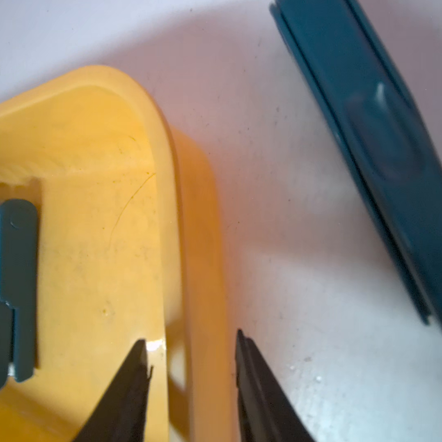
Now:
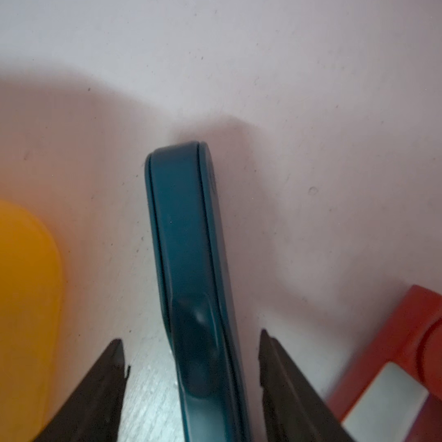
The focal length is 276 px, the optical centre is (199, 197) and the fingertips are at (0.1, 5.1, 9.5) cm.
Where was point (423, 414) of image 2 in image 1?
out of view
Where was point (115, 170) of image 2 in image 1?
[233, 64]
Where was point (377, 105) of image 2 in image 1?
out of view
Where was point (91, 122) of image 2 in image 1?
[200, 37]
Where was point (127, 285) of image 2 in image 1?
[273, 159]
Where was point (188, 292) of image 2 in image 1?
[357, 90]
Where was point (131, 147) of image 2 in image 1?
[243, 35]
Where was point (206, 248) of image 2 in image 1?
[364, 39]
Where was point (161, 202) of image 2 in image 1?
[298, 22]
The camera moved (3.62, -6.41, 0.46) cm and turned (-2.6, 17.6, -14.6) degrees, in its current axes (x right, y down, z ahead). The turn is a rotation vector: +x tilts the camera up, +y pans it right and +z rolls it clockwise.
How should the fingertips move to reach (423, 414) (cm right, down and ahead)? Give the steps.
Match in image 1: out of view, so can't triangulate
Depth ~ 10.5 cm
Right of the camera ~ 8.6 cm
Down from the camera ~ 7.7 cm
Offset = (right, down, depth) - fingertips = (8.6, 7.7, 10.5) - (0.1, 5.1, 9.5) = (8.5, 2.6, 1.0) cm
Between the fingers? no
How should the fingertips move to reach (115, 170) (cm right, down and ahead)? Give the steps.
Match in image 1: (233, 64)
Lens distortion: small
Without the rotation = (233, 64) rotated by (2.6, -17.6, 14.6) degrees = (183, 52)
Disparity in y = 52 - 170 = -118 px
Pixels from centre = 52 - 197 = -145 px
Depth = (focal length * move down - pixels from centre * move ahead) / disparity = (276 * (-6.41) - (-145) * 0.46) / (-118) = (-1769.16 - (-66.7)) / (-118) = -1702.46 / (-118) = 14.4 cm
Right of the camera = (x - centre x) * depth / focal length = (115 - 199) * 14.4 / 276 = -4.4 cm
Down from the camera = (y - centre y) * depth / focal length = (170 - 197) * 14.4 / 276 = -1.4 cm
Offset = (right, down, depth) - fingertips = (-4.4, -1.4, 14.4) - (0.1, 5.1, 9.5) = (-4.5, -6.5, 4.9) cm
Between the fingers? no
